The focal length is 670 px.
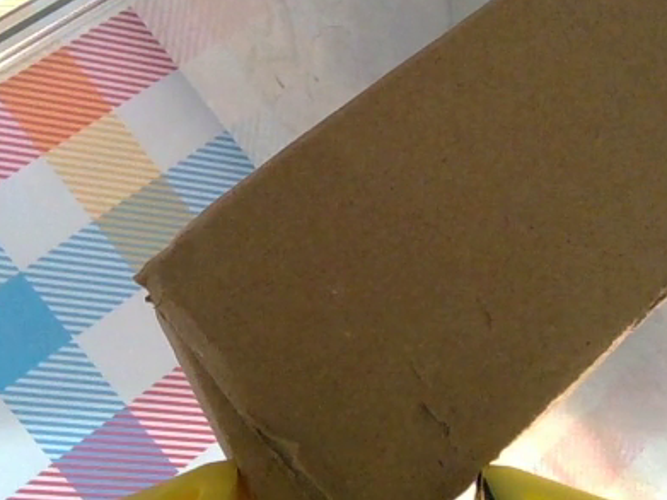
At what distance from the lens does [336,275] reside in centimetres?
9.6

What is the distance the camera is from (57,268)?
27.48 inches

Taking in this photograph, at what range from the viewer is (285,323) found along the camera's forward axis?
0.307 feet

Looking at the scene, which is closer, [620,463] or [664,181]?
[664,181]

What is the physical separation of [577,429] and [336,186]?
39.3 cm

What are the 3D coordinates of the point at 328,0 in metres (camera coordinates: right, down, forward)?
(-0.003, -0.128, 0.343)

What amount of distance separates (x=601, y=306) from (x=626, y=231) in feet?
0.043

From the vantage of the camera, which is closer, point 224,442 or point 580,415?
point 224,442

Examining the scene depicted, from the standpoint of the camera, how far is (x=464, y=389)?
92 millimetres

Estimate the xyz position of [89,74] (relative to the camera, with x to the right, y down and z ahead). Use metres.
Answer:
(-0.264, -0.191, 0.731)

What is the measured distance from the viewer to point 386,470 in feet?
0.289

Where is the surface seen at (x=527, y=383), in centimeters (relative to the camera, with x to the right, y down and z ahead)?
(2.7, 1.9, 9.3)

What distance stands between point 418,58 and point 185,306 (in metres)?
0.054

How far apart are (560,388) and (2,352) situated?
2.273 ft

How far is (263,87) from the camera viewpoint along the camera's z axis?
0.514 meters

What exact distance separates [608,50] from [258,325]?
7.3 centimetres

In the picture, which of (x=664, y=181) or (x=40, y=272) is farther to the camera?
(x=40, y=272)

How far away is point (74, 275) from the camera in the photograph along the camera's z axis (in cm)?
70.1

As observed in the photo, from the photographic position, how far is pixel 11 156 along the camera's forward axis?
2.308 feet

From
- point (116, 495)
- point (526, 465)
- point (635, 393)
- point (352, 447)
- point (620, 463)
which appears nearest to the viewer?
point (352, 447)

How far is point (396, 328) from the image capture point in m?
0.094

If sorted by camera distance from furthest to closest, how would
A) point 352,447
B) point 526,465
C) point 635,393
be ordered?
1. point 526,465
2. point 635,393
3. point 352,447
